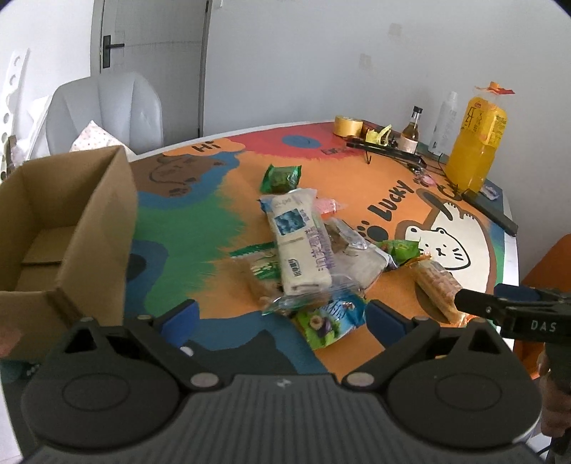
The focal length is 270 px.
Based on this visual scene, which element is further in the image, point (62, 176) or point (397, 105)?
point (397, 105)

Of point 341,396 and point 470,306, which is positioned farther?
point 470,306

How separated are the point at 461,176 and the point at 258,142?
49.5 centimetres

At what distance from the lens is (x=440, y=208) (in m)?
0.43

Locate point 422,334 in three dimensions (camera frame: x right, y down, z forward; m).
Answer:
(0.048, 0.033, 0.079)

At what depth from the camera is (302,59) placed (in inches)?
42.95

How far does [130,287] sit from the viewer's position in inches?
8.69

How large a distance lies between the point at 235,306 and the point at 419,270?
20.0cm

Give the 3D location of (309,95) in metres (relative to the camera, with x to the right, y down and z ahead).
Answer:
(0.131, -0.703, 1.159)

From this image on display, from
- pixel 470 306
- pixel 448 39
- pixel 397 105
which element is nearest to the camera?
pixel 470 306

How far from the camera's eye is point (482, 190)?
56.1 centimetres

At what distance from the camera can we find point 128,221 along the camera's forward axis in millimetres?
225

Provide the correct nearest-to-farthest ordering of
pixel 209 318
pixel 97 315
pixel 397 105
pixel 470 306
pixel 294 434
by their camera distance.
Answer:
1. pixel 294 434
2. pixel 97 315
3. pixel 470 306
4. pixel 209 318
5. pixel 397 105

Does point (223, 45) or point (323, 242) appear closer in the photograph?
point (323, 242)

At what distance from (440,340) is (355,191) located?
373 millimetres

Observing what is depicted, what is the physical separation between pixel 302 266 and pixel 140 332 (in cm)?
14.8

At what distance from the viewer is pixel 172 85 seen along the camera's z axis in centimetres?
157.8

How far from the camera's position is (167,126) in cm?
175.9

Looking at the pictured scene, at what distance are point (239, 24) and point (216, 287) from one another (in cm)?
173.3

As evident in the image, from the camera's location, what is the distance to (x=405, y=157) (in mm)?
596

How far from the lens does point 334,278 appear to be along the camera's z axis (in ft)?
0.68

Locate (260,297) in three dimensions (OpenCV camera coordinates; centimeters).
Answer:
(-1.9, 5.0, 22.5)

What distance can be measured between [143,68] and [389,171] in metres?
1.75
